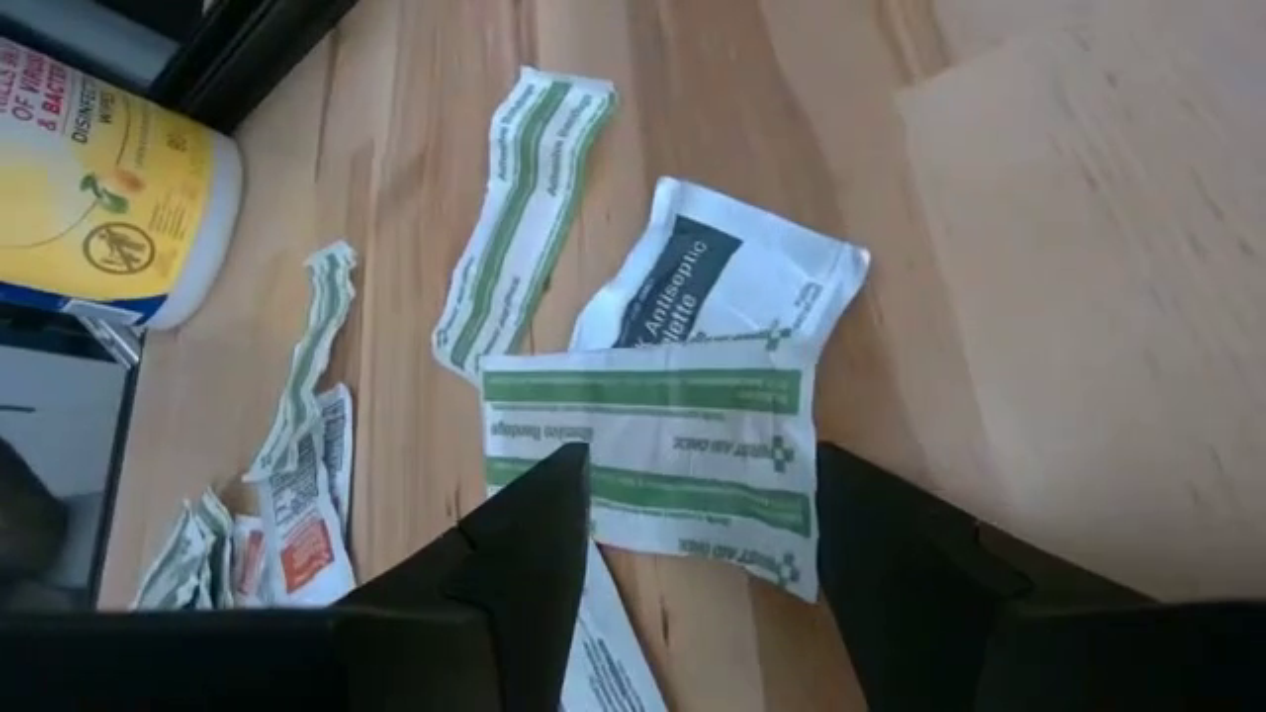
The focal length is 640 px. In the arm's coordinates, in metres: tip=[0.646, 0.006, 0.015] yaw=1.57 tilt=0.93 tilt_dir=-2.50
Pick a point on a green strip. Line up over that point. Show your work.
Green strip: at (653, 445)
Where the gripper would land: (734, 471)
Error right in the picture ≈ -0.018 m
Error up in the picture ≈ 0.007 m
Picture right, in the arm's axes = (cos(yaw), sin(yaw)) = (cos(1.57), sin(1.57)) = (0.001, 1.000)
Picture up, in the arm's axes = (-sin(yaw), cos(yaw)) = (-1.000, 0.001)
Move = error right × picture right + error up × picture up = -0.018 × (0.001, 1.000) + 0.007 × (-1.000, 0.001) = (-0.007, -0.018) m
Target = tip + move = (0.646, 0.006) + (-0.007, -0.018) = (0.639, -0.012) m
Length of the move = √((-0.007)² + (-0.018)²) = 0.019 m
Lined up before the move (within 0.02 m)? 0.019 < 0.02, so yes
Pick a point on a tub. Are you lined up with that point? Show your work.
Tub: at (90, 180)
Where the gripper would land: (734, 471)
Error right in the picture ≈ -0.257 m
Error up in the picture ≈ 0.136 m
Picture right, in the arm's axes = (cos(yaw), sin(yaw)) = (cos(1.57), sin(1.57)) = (0.001, 1.000)
Picture up, in the arm's axes = (-sin(yaw), cos(yaw)) = (-1.000, 0.001)
Move = error right × picture right + error up × picture up = -0.257 × (0.001, 1.000) + 0.136 × (-1.000, 0.001) = (-0.136, -0.257) m
Target = tip + move = (0.646, 0.006) + (-0.136, -0.257) = (0.510, -0.251) m
Length of the move = √((-0.136)² + (-0.257)²) = 0.291 m
Lined up (within 0.02 m)? 0.291 ≥ 0.02, so no
